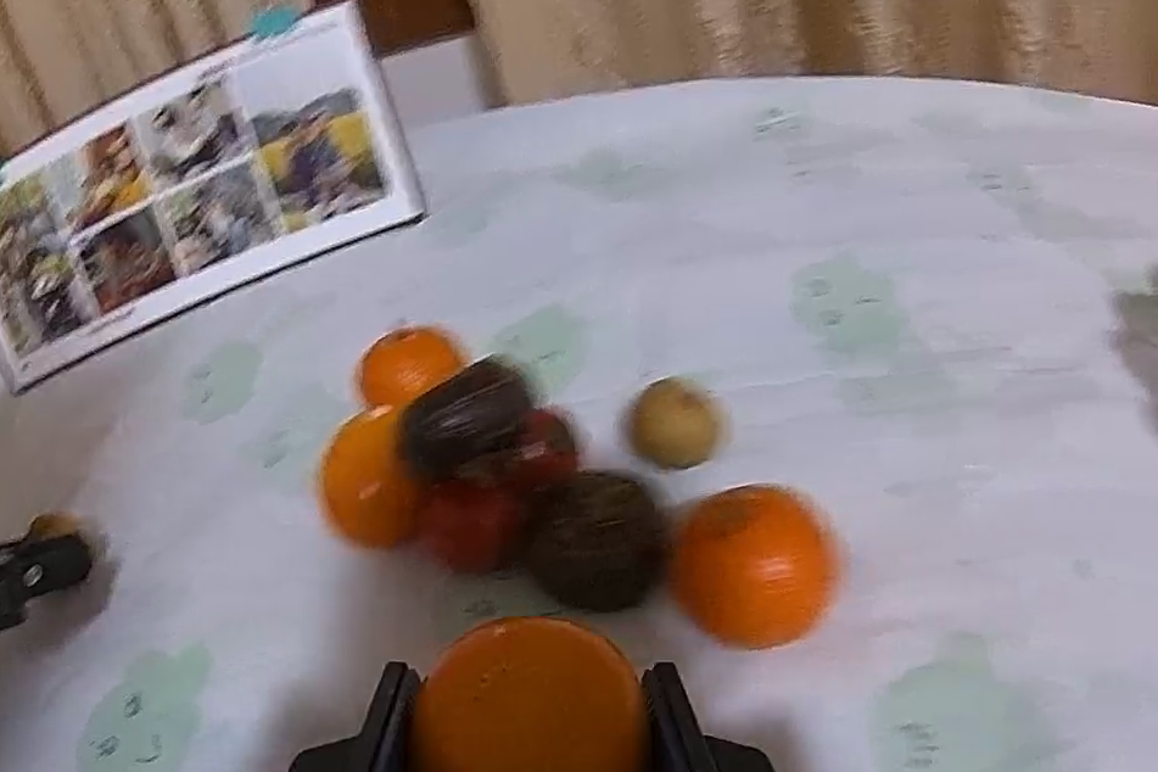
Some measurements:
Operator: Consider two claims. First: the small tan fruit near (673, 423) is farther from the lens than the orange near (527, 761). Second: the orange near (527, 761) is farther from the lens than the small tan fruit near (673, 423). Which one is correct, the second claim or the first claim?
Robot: the first claim
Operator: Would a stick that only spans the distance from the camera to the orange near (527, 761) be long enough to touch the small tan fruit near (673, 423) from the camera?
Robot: no
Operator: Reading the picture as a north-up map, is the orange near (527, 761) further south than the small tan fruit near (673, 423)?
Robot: yes
